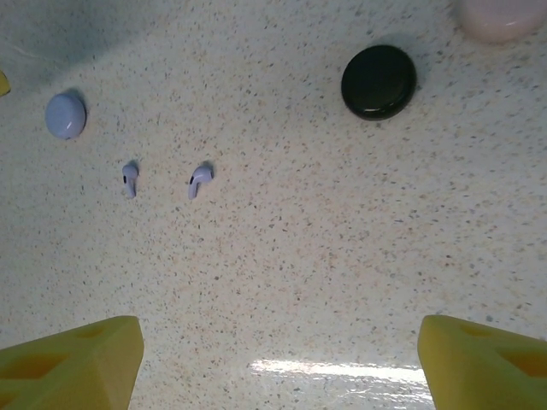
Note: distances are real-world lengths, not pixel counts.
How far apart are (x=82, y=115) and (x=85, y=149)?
36mm

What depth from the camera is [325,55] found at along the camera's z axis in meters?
0.25

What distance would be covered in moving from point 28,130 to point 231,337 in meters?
0.36

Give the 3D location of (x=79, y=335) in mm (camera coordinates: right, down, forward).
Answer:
(-46, 30, 78)

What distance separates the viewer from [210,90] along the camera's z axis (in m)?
0.29

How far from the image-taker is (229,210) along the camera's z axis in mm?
287

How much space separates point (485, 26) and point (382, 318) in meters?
0.19

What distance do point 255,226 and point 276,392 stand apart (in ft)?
0.45

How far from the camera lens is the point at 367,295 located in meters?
0.24

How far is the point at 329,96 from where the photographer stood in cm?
25.0

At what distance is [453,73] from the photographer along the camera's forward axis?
0.21m

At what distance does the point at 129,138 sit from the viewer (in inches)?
13.27

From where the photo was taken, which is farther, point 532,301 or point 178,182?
point 178,182

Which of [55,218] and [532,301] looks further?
[55,218]

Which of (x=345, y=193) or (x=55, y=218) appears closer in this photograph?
(x=345, y=193)

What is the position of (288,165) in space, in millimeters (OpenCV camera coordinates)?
(11, -34, 264)

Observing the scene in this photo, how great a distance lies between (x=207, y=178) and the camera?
289 mm

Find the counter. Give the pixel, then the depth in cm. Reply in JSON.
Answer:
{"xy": [343, 256], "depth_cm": 24.7}
